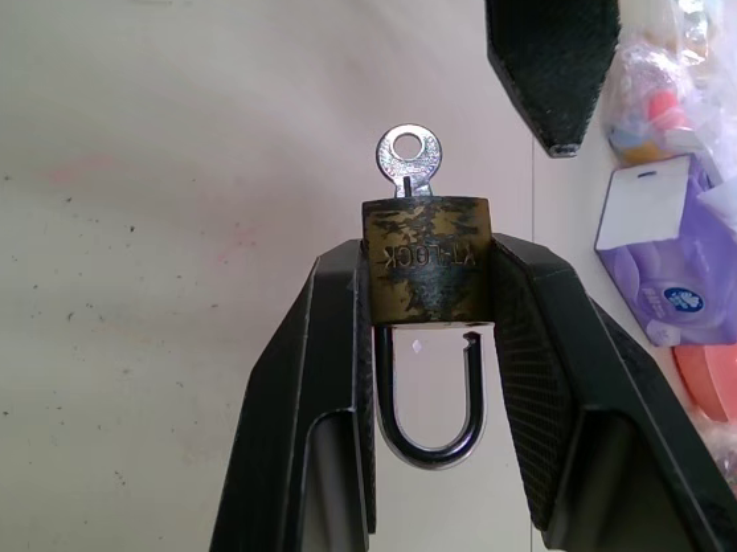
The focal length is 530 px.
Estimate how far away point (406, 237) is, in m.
0.096
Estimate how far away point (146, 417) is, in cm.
14.1
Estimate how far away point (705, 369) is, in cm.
39.7
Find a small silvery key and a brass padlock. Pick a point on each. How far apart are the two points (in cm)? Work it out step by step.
Small silvery key: at (409, 160), depth ≈ 11.1 cm
Brass padlock: at (428, 276), depth ≈ 9.3 cm
Offset in the image plane ≈ 2.3 cm
Depth offset = 11.1 - 9.3 = 1.8 cm
Total distance = √(offset in the image plane² + depth offset²) = √(2.3² + 1.8²) = 2.9 cm
